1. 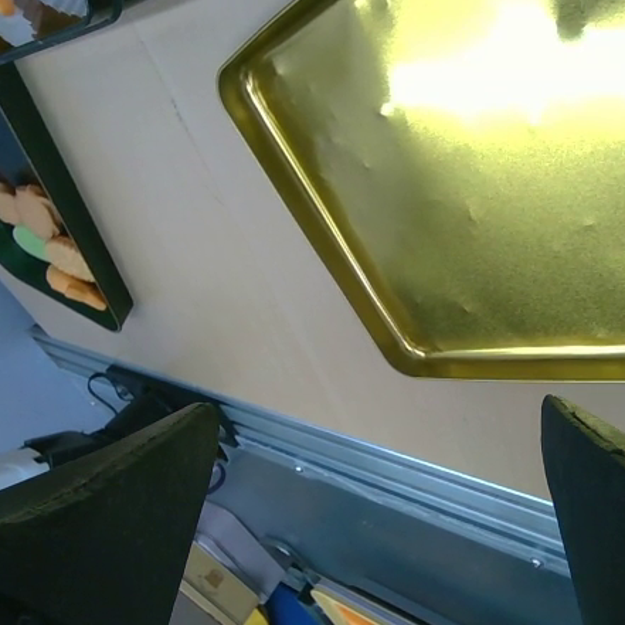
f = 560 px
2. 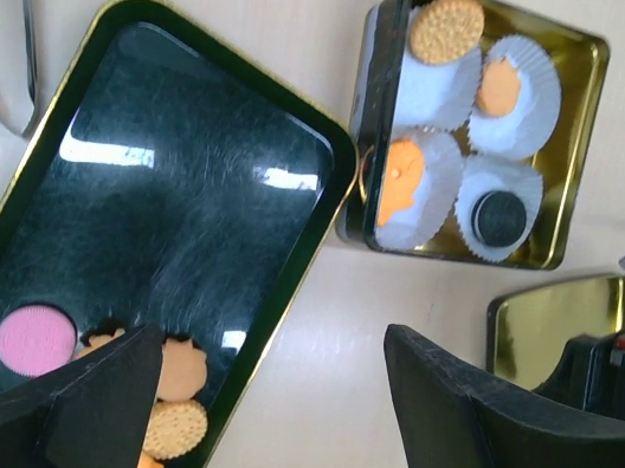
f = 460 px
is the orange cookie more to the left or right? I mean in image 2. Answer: right
